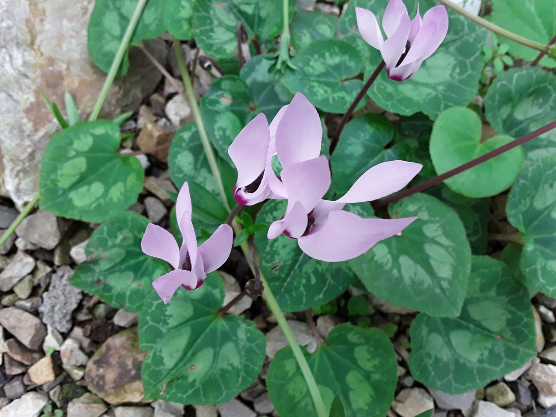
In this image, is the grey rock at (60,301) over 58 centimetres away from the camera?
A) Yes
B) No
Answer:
B
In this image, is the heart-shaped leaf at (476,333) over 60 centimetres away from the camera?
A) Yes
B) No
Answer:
B
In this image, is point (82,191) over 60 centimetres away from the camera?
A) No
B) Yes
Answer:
A
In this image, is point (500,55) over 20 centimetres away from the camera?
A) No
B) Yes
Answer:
B
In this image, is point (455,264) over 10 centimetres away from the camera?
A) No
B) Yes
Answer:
B
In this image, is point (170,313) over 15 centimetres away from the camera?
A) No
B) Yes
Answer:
B
